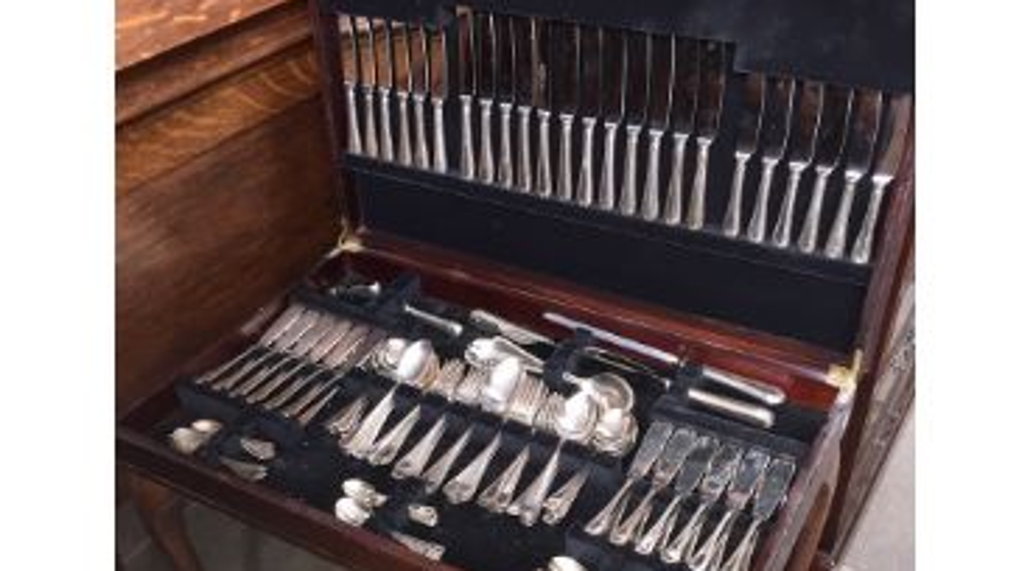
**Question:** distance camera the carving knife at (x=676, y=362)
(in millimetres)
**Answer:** Estimated at 1382 millimetres.

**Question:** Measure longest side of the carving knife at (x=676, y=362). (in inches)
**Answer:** Estimated 11.4 inches.

